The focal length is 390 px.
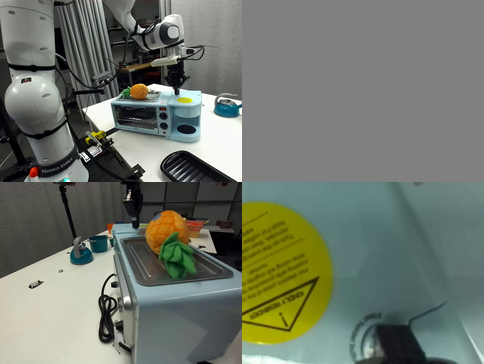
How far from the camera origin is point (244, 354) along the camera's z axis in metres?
0.185

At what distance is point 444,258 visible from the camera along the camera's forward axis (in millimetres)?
177

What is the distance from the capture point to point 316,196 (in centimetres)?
16.9

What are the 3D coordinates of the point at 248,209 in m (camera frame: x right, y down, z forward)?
(-0.051, -0.028, 0.171)

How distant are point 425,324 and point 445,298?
15mm

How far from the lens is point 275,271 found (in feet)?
0.580

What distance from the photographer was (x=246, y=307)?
181 mm

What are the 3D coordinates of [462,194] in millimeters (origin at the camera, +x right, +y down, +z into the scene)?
(41, -32, 172)

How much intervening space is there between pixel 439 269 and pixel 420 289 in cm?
1.2

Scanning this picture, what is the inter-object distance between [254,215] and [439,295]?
9.0 cm

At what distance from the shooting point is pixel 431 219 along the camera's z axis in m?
0.174

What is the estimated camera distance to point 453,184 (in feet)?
0.561

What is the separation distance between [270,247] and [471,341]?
101mm

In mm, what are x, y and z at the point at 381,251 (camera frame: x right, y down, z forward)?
(8, -9, 174)

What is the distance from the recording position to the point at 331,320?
0.592ft

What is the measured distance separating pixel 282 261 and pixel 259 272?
0.041ft

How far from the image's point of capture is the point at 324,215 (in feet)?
0.560

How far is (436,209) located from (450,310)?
45 millimetres
